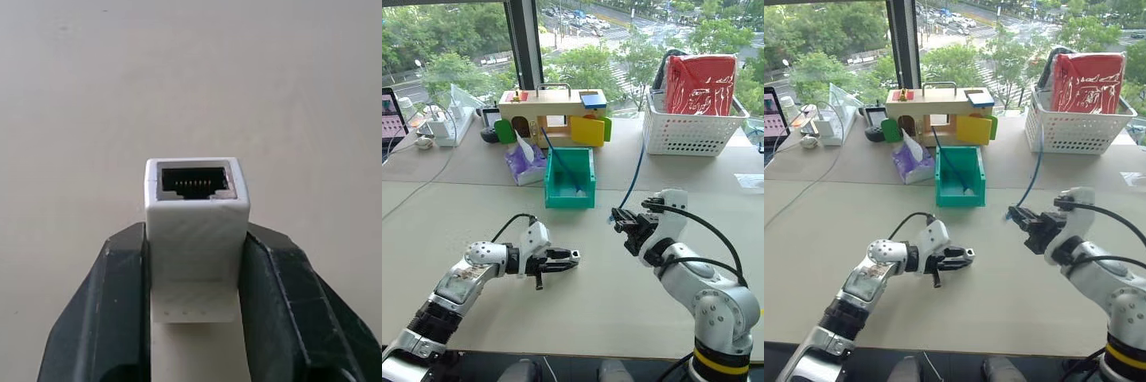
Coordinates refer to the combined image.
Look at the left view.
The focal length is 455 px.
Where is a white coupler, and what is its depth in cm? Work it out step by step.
Location: (193, 206)
Edge pixels: (148, 241), (244, 239)
Apparent size = √((244 − 148)² + (241 − 239)²) = 96 px
Real size ≈ 1.9 cm
Depth = focal length × real size / apparent size = 455 × 1.9 / 96 = 9.0 cm
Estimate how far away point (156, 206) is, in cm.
8.3
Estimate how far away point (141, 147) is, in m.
0.15
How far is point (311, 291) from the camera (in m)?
0.07
